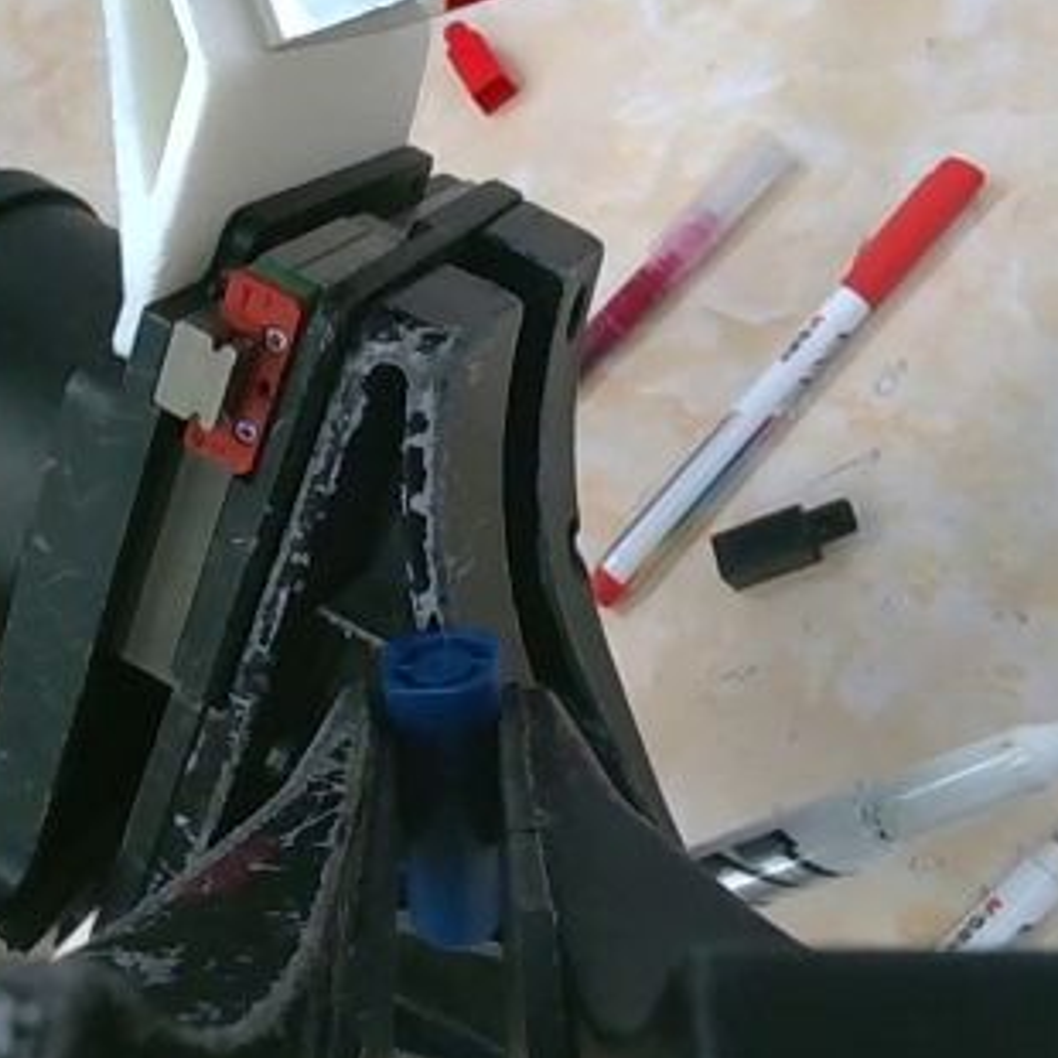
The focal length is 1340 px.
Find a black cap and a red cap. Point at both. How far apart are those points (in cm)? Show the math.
Black cap: at (783, 544), depth ~ 31.5 cm
Red cap: at (950, 189), depth ~ 32.7 cm
Offset across the image ~ 9.8 cm
Depth offset = 32.7 - 31.5 = 1.2 cm
Straight-line distance = sqrt(offset across the image**2 + depth offset**2) = sqrt(9.8**2 + 1.2**2) = 9.9 cm
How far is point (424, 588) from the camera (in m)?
0.14
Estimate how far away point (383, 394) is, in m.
0.13
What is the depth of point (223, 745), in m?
0.15
